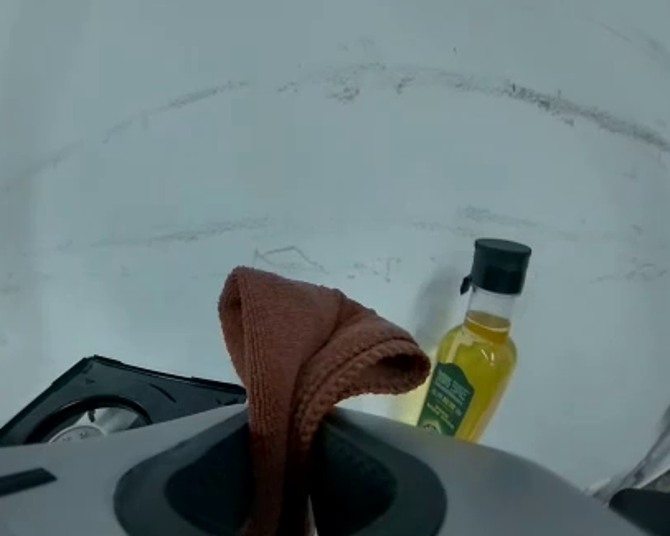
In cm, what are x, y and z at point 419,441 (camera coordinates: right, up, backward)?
(2.8, -5.3, -6.8)

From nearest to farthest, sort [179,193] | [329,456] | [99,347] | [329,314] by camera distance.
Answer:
[329,456], [329,314], [179,193], [99,347]

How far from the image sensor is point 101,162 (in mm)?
166

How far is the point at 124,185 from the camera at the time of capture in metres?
0.17

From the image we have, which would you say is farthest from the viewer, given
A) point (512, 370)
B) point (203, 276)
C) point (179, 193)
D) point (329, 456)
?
point (203, 276)

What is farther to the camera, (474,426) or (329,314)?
(474,426)

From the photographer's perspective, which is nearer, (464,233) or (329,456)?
(329,456)

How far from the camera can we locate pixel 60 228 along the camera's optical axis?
0.609ft

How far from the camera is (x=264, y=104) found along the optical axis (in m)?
0.16

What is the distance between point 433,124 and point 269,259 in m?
0.16

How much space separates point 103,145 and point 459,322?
36.4 cm

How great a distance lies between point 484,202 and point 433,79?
0.308 ft

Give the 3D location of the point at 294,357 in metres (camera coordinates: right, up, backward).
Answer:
(-0.015, -0.034, -0.089)

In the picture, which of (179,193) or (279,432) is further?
(179,193)

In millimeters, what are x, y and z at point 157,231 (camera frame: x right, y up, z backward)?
(-158, 35, -189)

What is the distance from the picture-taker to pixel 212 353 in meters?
0.23

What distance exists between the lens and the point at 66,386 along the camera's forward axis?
0.481ft

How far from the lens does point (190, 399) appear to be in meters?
0.17

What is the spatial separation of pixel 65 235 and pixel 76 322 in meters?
0.13

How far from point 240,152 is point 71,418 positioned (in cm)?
27.9

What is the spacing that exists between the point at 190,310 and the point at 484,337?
244mm

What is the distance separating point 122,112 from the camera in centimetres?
15.3

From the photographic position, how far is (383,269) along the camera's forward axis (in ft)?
0.64
